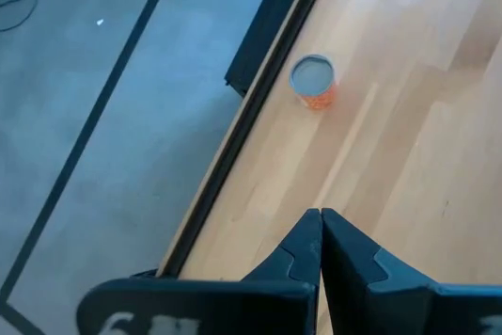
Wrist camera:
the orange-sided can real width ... 2.5 inches.
